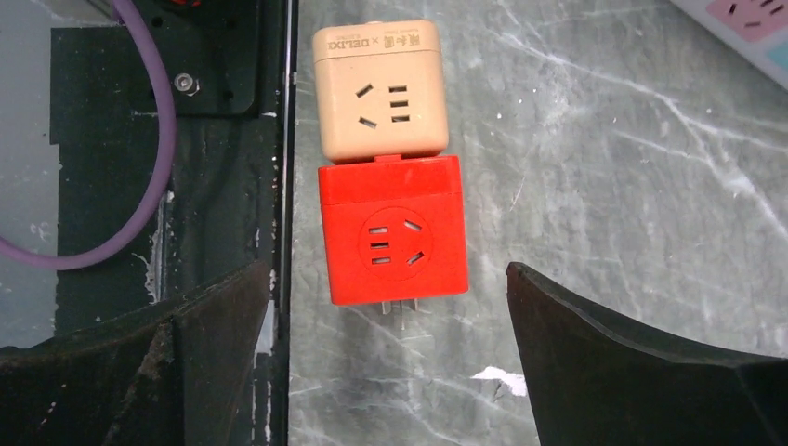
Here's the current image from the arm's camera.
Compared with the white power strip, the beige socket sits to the left in the photo.
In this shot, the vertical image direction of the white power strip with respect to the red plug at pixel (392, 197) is up.
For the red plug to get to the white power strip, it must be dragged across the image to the right.
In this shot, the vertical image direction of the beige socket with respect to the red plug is up.
